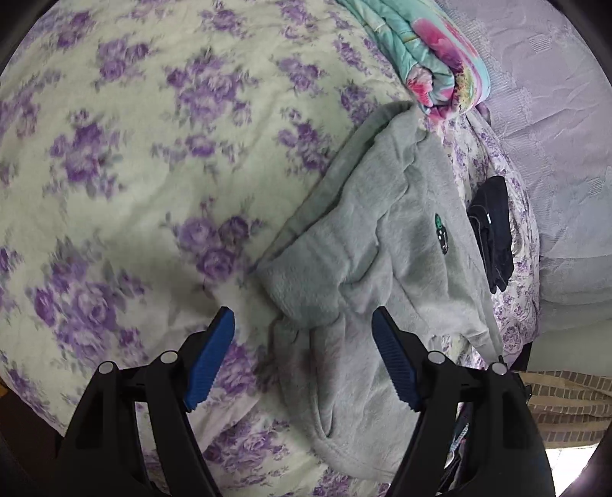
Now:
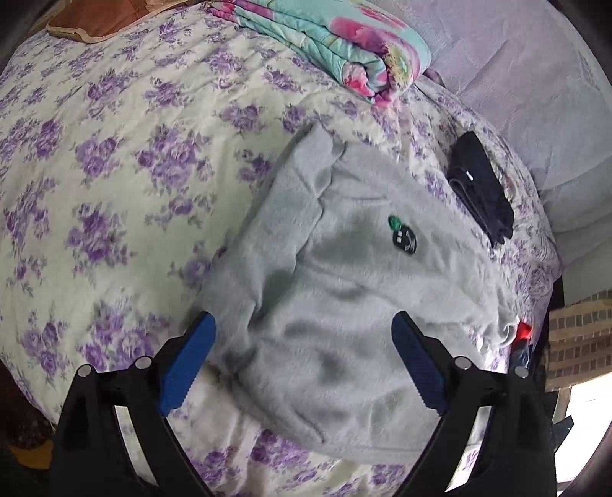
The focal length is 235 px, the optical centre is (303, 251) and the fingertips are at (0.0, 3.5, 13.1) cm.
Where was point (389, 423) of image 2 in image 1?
[364, 434]
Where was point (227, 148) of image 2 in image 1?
[274, 100]
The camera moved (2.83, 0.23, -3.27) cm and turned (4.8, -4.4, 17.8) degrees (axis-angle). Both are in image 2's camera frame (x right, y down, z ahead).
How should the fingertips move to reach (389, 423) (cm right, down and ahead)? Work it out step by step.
Match in image 1: (364, 434)
Lens distortion: too large to triangulate
Estimated depth ≈ 18.1 cm
Right of the camera ≈ 8.9 cm
Down from the camera ≈ 17.7 cm
Offset = (right, down, depth) - fingertips = (8.9, 17.7, 18.1) - (0.0, 3.5, 13.1) = (8.9, 14.2, 5.0) cm
If I closed now, would that point be between the fingertips? no
